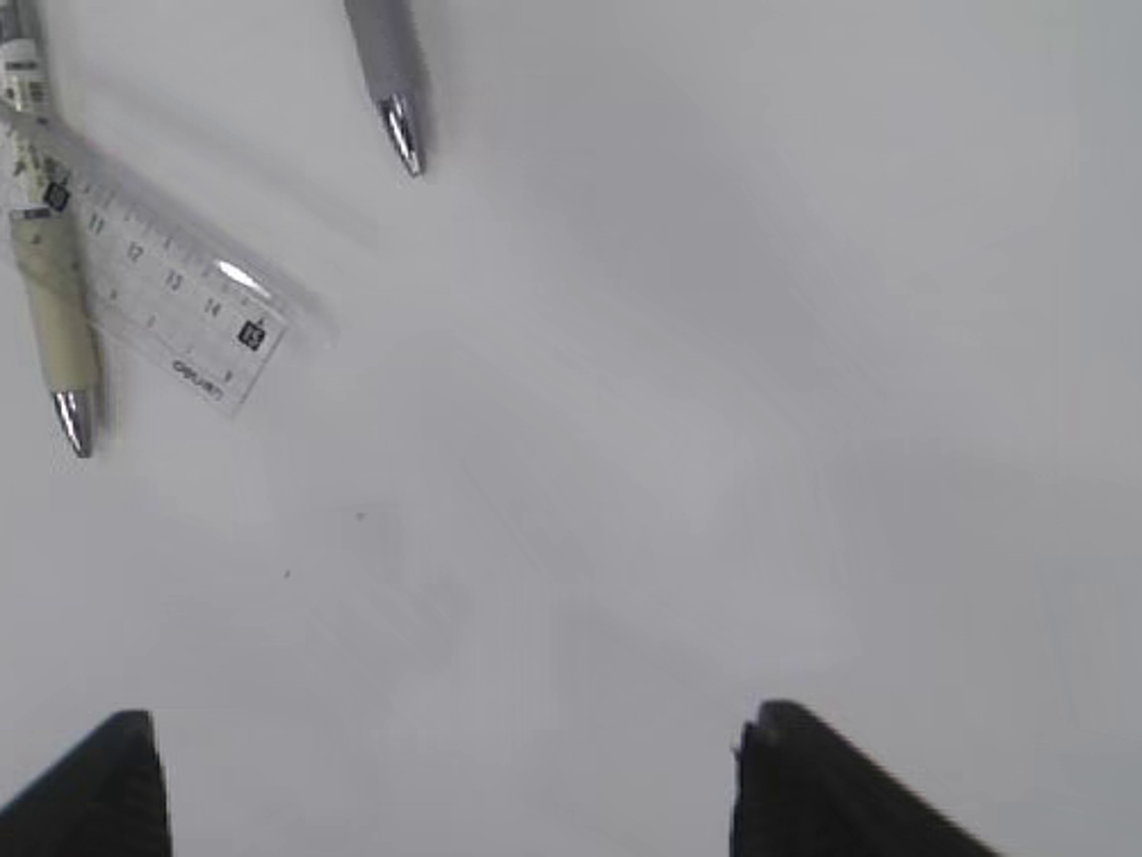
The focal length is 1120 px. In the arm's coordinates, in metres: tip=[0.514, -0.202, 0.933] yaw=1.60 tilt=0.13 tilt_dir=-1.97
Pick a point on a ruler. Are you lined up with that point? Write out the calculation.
Ruler: pixel (64, 217)
Going straight down, the gripper lands at: (506, 390)
Error right in the image ≈ -0.094 m
Error up in the image ≈ 0.037 m
Image right, in the arm's axes = (cos(yaw), sin(yaw)) = (cos(1.60), sin(1.60)) = (-0.029, 1.000)
Image up, in the arm's axes = (-sin(yaw), cos(yaw)) = (-1.000, -0.029)
Move = error right × image right + error up × image up = -0.094 × (-0.029, 1.000) + 0.037 × (-1.000, -0.029) = (-0.034, -0.095) m
Goal = tip + move = (0.514, -0.202) + (-0.034, -0.095) = (0.480, -0.297) m
Length of the move = √((-0.034)² + (-0.095)²) = 0.101 m
Lined up (within 0.02 m)? 0.101 ≥ 0.02, so no
